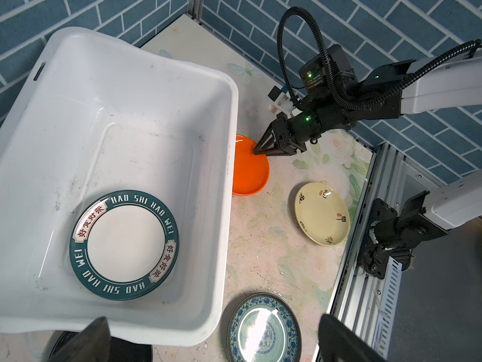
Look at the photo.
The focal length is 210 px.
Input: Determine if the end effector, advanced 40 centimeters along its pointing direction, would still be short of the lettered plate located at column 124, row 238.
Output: Nope
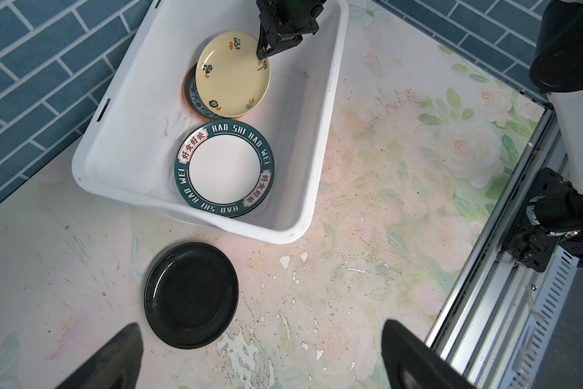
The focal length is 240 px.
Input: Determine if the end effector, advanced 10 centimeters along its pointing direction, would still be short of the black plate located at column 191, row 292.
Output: Yep
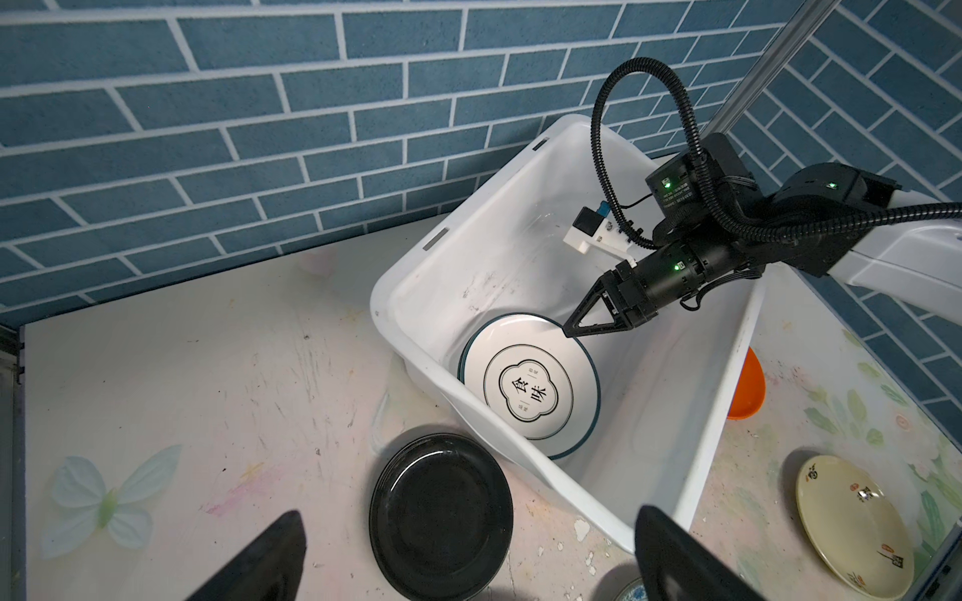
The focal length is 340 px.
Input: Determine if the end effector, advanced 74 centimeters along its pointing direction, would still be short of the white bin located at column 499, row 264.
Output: Nope
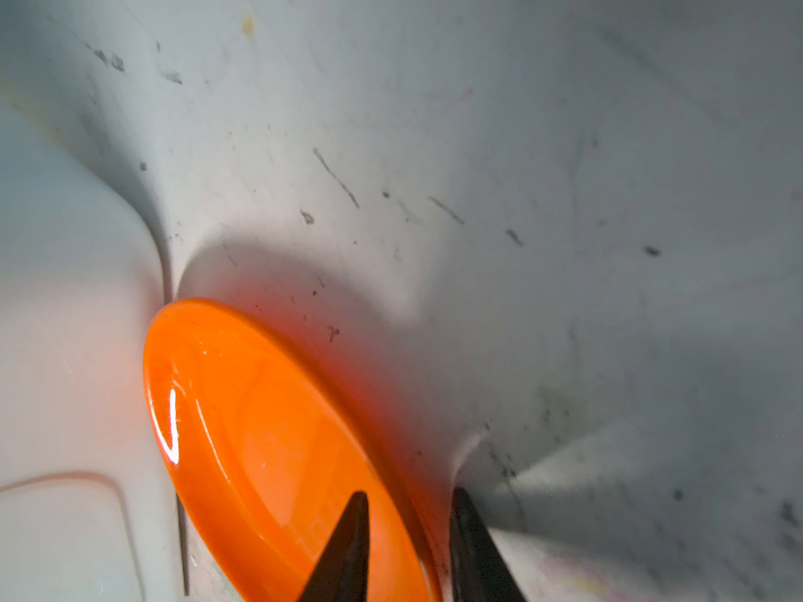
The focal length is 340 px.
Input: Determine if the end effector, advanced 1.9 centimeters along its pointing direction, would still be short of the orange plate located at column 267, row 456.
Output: Yep
